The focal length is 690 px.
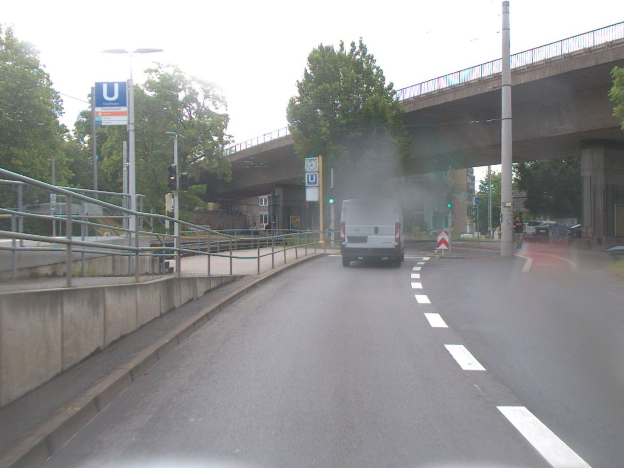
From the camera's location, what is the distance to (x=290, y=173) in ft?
252

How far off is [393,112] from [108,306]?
1705 inches

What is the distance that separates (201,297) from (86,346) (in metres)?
5.61

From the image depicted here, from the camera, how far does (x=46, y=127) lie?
48167 millimetres

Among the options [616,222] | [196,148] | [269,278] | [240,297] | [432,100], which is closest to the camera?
[240,297]

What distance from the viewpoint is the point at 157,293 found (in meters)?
9.47

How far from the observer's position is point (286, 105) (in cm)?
4046

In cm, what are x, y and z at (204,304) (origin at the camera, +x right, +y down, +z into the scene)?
(-178, 111, 1141)

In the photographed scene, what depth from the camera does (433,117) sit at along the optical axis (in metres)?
48.9

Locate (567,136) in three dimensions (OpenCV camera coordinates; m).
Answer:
(15.74, -5.73, 41.63)

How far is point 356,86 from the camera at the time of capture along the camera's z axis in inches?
1599

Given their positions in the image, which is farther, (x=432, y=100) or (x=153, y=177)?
(x=153, y=177)

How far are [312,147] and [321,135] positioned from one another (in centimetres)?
88

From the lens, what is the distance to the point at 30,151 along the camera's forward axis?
47.6 metres

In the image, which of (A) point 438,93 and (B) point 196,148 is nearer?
(A) point 438,93

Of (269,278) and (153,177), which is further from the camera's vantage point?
(153,177)

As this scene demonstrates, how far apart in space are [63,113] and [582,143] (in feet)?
126

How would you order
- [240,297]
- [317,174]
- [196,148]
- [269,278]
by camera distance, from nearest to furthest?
[240,297] → [269,278] → [317,174] → [196,148]

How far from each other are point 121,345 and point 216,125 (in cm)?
5843

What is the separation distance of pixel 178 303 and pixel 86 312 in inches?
156

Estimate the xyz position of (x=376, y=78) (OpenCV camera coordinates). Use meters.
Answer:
(4.28, -9.76, 44.83)

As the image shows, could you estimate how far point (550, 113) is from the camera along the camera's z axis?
41.1m

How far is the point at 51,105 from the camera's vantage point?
154ft
